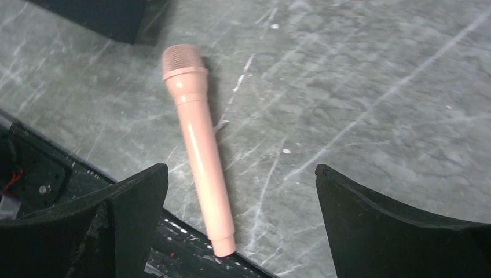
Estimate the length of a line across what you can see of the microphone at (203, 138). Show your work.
Real span: about 23.1 cm
Opposite edges: (177, 45), (235, 249)
Span in the image = sqrt((235 - 177)^2 + (249 - 45)^2) = 212 px
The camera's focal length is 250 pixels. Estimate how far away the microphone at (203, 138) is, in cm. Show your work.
Depth = focal length * real span / span in the image = 250 * 23.1 / 212 = 27.2 cm
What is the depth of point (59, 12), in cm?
23.3
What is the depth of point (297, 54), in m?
0.28
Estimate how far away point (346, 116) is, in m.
0.27
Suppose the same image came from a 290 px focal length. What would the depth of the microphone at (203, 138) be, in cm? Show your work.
Depth = focal length * real span / span in the image = 290 * 23.1 / 212 = 31.6 cm
